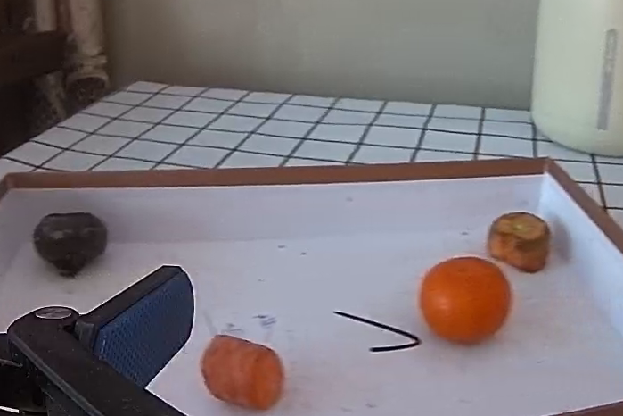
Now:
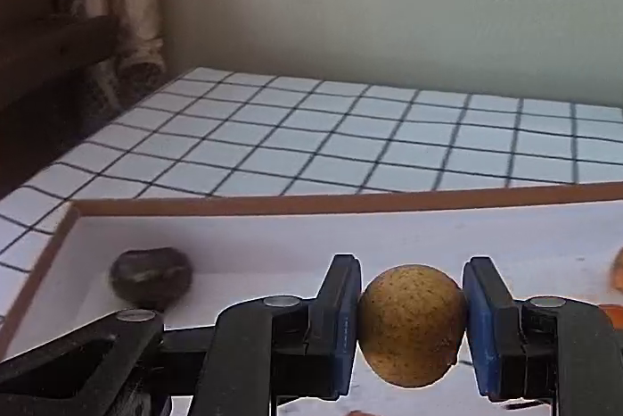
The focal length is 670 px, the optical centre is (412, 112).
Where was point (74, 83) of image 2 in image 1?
[24, 95]
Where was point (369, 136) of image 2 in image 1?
[286, 135]
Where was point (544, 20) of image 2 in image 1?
[457, 31]
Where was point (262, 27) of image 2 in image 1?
[198, 43]
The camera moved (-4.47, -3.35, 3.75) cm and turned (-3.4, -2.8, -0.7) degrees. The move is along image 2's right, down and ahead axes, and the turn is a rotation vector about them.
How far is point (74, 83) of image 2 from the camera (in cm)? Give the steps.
Match in image 1: (24, 95)
Lens distortion: too large to triangulate
Depth by eye: about 61.2 cm
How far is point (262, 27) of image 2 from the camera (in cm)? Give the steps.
Match in image 1: (198, 43)
Lens distortion: too large to triangulate
Depth by eye: about 67.8 cm
